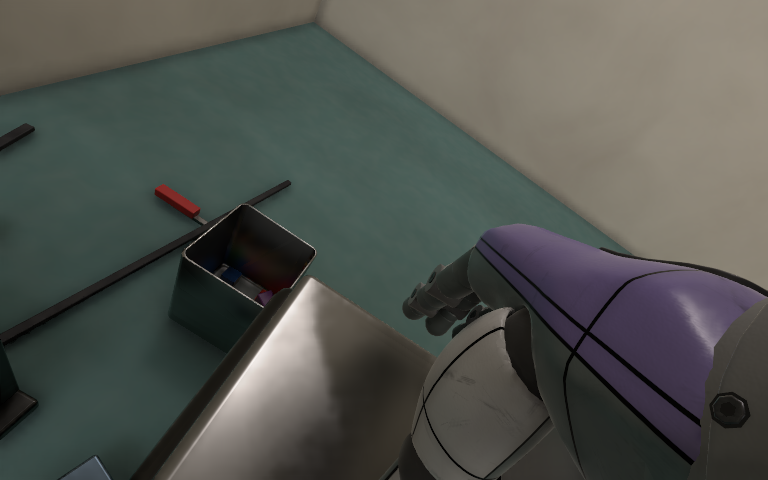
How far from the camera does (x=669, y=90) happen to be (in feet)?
3.902

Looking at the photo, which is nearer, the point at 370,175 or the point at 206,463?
the point at 206,463

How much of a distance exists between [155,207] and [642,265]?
653 millimetres

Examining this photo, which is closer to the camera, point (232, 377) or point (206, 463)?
point (206, 463)

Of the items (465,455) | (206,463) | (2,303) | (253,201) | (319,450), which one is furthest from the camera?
(253,201)

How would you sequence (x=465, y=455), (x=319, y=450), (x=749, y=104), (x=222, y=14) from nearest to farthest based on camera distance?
(x=465, y=455), (x=319, y=450), (x=222, y=14), (x=749, y=104)

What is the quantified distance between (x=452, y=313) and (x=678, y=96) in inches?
56.26

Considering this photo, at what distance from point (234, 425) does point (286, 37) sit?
4.257ft

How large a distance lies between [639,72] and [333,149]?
3.372 feet

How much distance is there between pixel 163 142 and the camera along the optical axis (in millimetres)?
669

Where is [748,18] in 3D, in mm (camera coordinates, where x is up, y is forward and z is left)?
(624, 1043, -1026)

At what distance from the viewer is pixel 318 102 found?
1.036m

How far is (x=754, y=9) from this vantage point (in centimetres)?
102.9

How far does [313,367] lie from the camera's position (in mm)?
189

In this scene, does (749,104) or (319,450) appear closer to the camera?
(319,450)

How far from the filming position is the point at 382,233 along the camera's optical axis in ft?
2.674

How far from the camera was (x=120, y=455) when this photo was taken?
38.1cm

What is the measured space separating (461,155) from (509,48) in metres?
0.388

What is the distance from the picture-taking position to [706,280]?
6.2 centimetres

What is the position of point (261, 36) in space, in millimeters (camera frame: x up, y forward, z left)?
(613, 1115, 369)

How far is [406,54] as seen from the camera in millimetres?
1365

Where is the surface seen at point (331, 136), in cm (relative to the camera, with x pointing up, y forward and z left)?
(26.8, 95.9, 13.6)

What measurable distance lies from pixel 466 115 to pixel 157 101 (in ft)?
3.453
